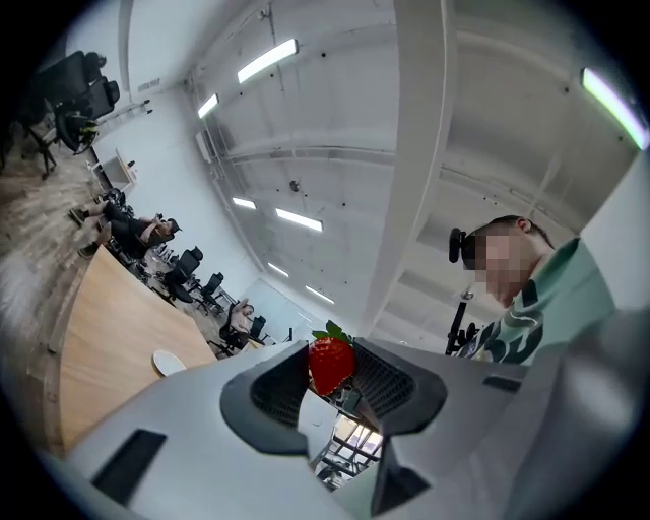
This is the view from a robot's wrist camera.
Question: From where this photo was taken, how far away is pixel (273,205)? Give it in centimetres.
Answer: I'd say 462.6 cm.

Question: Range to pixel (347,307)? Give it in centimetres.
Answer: Maybe 620.1 cm.

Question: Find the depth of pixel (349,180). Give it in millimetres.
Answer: The camera is 2596 mm from pixel (349,180).

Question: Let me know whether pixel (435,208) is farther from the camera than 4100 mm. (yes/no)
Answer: No.

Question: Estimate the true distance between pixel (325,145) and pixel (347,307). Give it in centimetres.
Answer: Roughly 561.0 cm.

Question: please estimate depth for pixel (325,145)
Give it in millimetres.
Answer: Roughly 2161 mm from the viewpoint.

